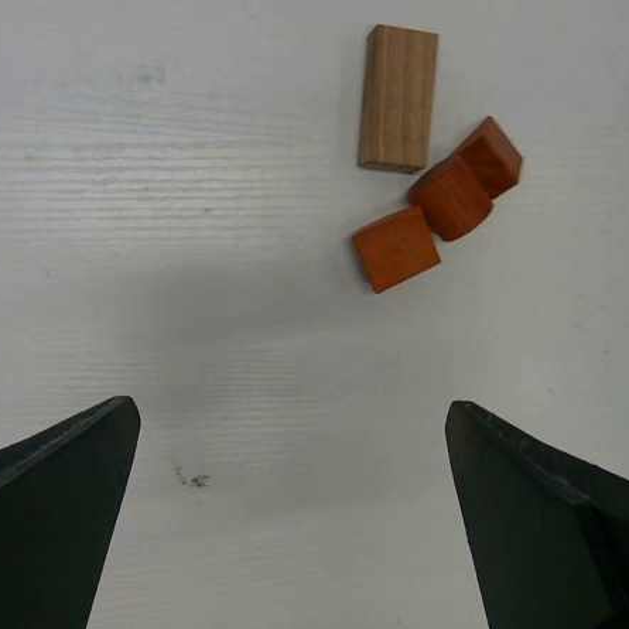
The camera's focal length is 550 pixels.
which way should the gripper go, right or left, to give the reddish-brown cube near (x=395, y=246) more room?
Left.

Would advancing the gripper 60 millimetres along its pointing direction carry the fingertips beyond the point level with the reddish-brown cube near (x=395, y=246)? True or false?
False.

